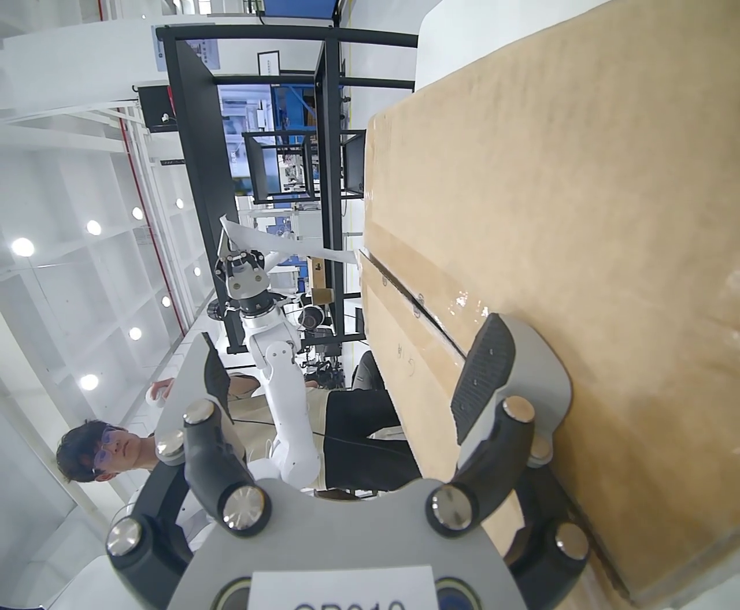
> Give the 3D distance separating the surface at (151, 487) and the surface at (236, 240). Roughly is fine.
approximately 45 cm
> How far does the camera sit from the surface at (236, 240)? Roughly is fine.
approximately 46 cm
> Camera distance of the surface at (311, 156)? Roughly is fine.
approximately 171 cm
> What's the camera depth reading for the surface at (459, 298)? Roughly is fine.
approximately 13 cm
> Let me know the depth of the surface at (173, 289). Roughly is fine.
approximately 502 cm
